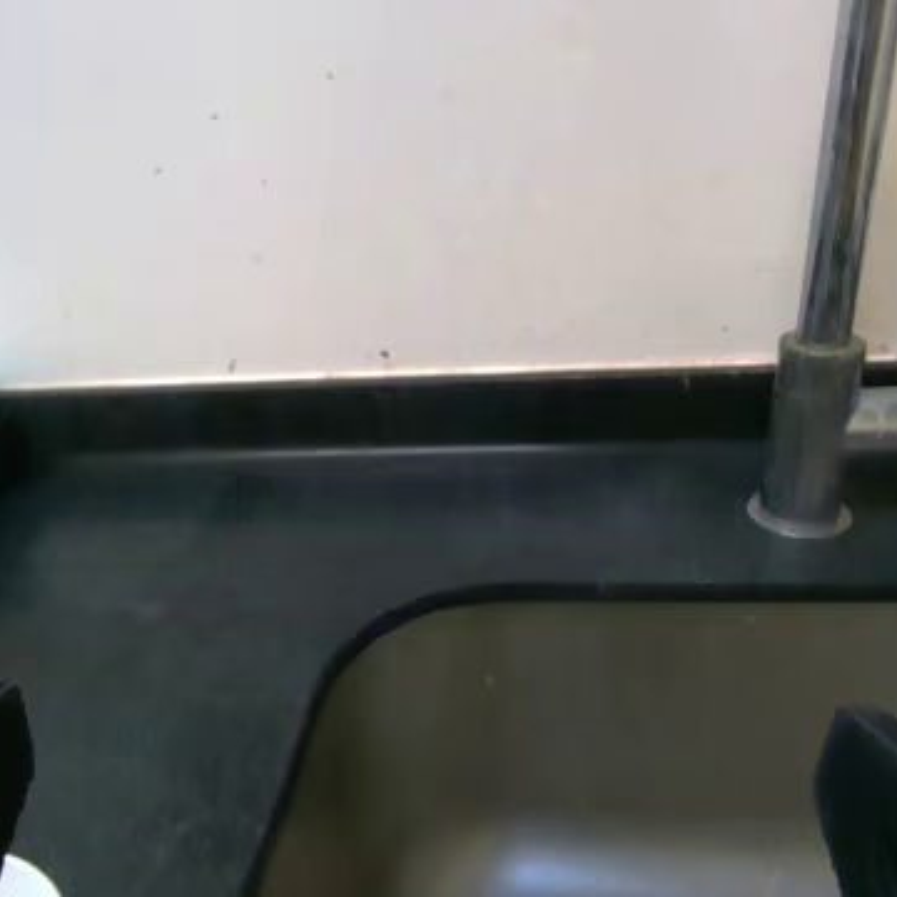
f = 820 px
Q: lateral offset of the faucet from the end effector's fingertips. (Unit: centimetres) Format: JSON Use signs: + is right. -> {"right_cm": 18.0}
Moving forward 20cm along where it's aimed, does the hand stay short of the faucet? Format: JSON -> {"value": true}
